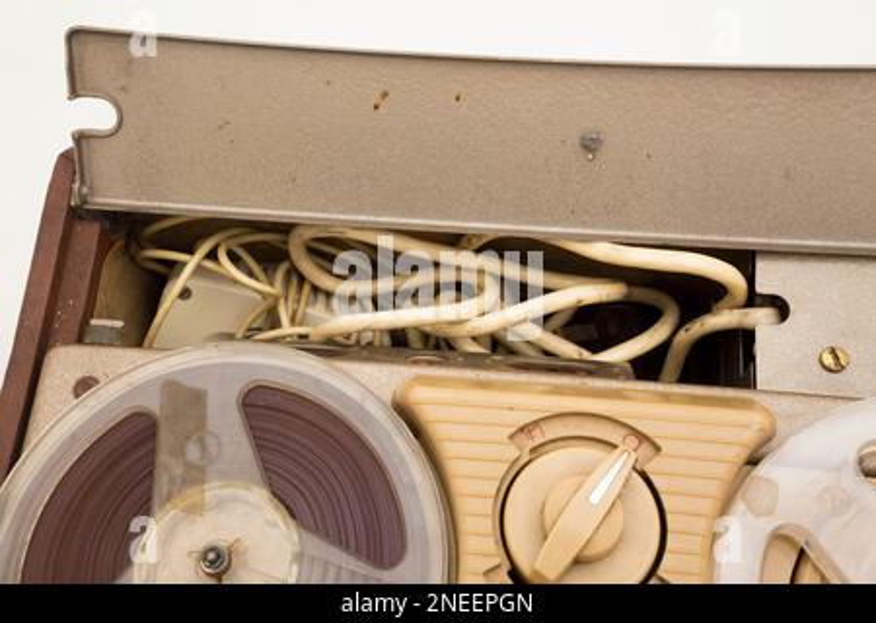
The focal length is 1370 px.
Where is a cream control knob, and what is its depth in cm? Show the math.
Position in the image: (581, 503)
Edge pixels: (573, 415), (586, 581)
Size in pixels = sqrt((586 - 573)^2 + (581 - 415)^2) = 167 px
True size: about 5.0 cm
Depth = focal length * true size / size in pixels = 1370 * 5.0 / 167 = 41.0 cm
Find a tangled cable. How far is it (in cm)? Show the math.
Position in the image: (456, 293)
Edge pixels: (135, 257), (777, 316)
Size in pixels = sqrt((777 - 135)^2 + (316 - 257)^2) = 645 px
True size: about 23.9 cm
Depth = focal length * true size / size in pixels = 1370 * 23.9 / 645 = 50.8 cm
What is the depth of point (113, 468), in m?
0.418
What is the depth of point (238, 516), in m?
0.415
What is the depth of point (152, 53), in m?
0.462
